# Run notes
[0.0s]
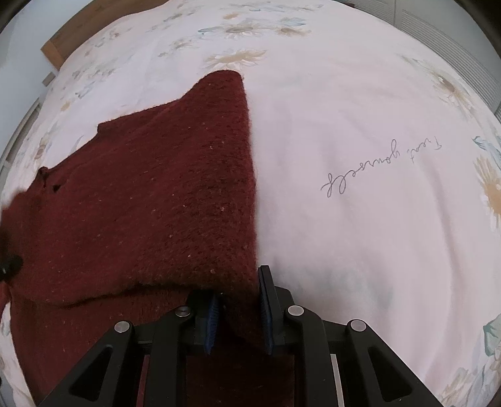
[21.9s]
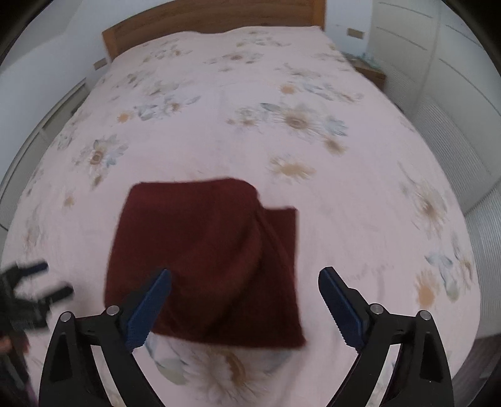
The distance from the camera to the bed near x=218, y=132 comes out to 408 millimeters.
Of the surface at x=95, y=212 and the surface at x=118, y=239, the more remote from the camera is the surface at x=95, y=212.
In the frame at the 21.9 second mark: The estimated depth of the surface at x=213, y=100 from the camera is 485 millimeters.
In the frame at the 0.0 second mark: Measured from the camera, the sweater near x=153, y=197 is 129 millimeters away.
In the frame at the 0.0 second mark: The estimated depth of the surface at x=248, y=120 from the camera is 137 millimeters.
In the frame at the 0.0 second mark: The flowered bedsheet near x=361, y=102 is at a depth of 150 millimeters.
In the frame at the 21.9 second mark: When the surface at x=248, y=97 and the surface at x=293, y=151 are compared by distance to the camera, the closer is the surface at x=293, y=151.
